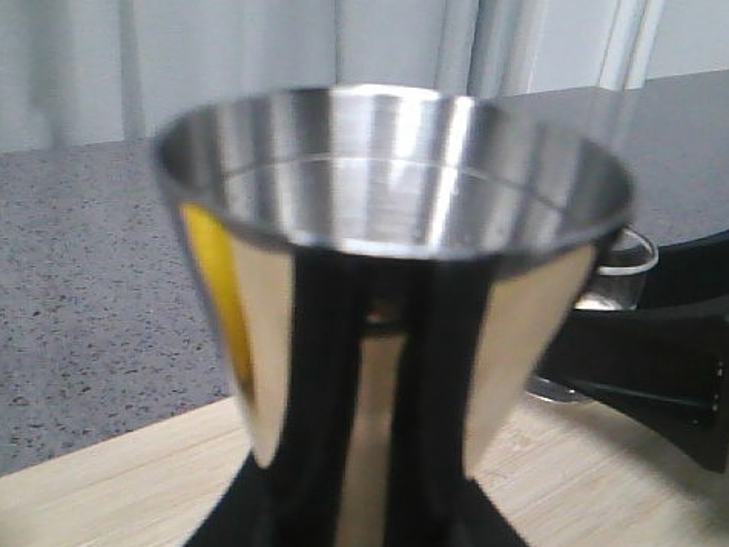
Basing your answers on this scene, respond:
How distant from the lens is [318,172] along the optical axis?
101 mm

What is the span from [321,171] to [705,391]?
0.18 m

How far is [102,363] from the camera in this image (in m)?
0.31

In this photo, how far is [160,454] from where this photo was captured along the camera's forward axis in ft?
0.80

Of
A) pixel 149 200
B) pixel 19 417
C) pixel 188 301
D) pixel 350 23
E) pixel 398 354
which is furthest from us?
pixel 350 23

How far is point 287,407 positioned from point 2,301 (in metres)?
0.32

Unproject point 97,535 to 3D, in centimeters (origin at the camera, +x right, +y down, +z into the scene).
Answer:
(-7.5, 7.3, 21.3)

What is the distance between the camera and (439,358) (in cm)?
6.2

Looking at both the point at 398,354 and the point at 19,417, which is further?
the point at 19,417

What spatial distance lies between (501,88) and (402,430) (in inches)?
29.76

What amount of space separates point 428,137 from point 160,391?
0.737ft

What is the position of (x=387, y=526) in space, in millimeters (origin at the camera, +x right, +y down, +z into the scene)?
(2, 25, 76)

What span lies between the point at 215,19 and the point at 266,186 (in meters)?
0.52

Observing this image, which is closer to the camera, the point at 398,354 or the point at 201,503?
the point at 398,354

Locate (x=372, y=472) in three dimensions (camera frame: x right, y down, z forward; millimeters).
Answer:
(1, 19, 71)

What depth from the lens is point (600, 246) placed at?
0.07 metres

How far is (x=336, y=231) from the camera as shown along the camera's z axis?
10.1 centimetres

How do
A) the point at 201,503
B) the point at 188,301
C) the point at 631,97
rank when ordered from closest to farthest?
the point at 201,503 < the point at 188,301 < the point at 631,97

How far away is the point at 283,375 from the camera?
6.6 cm

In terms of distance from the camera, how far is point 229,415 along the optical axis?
264 mm

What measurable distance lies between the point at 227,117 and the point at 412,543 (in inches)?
2.09

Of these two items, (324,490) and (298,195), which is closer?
(324,490)

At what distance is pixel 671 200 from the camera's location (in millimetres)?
558
